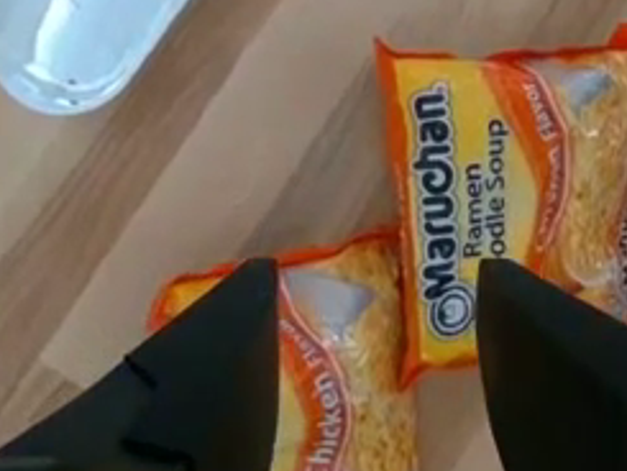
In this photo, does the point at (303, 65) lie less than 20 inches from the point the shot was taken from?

yep

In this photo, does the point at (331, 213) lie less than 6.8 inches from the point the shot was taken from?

nope

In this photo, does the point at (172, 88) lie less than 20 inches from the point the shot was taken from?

yep

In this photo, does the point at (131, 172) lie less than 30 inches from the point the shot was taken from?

yep

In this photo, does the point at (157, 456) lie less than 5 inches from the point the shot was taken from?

yep

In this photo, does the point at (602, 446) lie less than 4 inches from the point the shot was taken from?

yep

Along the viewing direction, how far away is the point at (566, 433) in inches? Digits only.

3

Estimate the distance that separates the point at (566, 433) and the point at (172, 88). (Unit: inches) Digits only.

11

